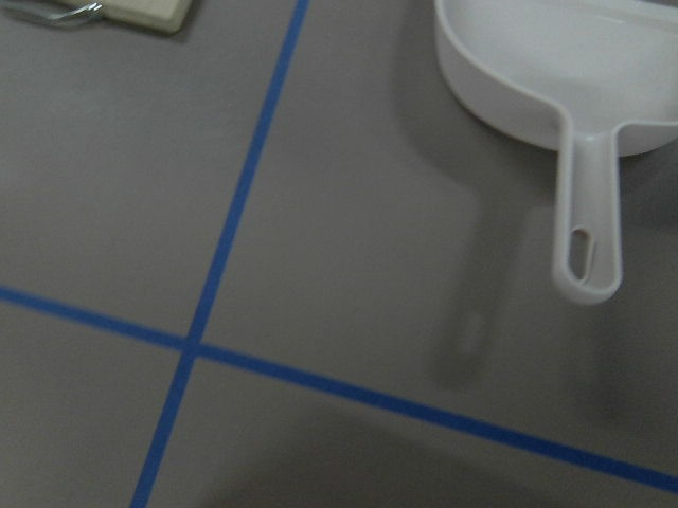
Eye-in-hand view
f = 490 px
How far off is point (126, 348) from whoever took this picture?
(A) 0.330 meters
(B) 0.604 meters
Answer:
(A) 0.330 meters
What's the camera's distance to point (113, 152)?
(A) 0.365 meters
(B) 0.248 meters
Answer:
(A) 0.365 meters
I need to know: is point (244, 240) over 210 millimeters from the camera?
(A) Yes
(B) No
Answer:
(A) Yes
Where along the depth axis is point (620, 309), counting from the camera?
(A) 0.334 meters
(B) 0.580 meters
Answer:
(A) 0.334 meters
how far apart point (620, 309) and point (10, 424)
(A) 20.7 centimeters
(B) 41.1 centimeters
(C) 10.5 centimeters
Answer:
(B) 41.1 centimeters
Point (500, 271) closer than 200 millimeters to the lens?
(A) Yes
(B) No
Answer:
(B) No
